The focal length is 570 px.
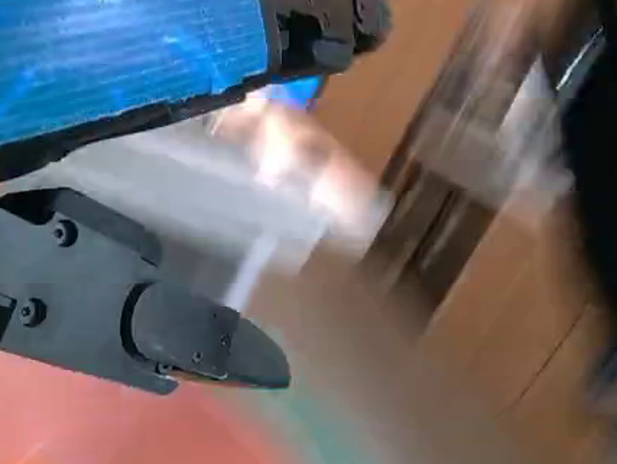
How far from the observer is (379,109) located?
311.6 cm

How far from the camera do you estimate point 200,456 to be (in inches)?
10.60

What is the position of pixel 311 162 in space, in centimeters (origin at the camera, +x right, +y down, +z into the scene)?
(0.5, -13.2, 108.5)

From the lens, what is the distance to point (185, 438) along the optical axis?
27.3cm

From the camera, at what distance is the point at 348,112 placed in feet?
10.209

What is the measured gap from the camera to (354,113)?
3.113 meters

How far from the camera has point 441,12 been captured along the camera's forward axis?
9.882 ft

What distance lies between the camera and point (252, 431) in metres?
0.277

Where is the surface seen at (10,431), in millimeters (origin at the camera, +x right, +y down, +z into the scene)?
(-130, 87, 239)

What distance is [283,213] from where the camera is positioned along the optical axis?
1013 mm

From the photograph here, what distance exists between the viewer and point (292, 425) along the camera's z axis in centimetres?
45.8

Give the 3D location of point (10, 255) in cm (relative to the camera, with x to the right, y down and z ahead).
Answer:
(-4.5, 0.3, 8.2)
